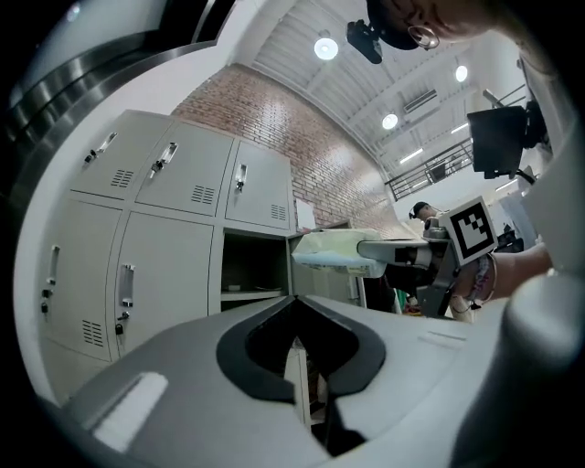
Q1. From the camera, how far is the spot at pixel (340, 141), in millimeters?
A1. 2834 mm

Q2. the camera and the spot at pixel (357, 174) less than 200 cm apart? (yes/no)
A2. no

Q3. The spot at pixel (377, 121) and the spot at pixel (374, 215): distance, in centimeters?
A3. 397.5 cm

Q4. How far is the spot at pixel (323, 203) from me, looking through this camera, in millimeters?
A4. 1519 mm

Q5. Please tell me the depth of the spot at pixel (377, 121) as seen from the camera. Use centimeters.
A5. 359.7 cm

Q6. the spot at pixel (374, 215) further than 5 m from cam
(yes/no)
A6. no

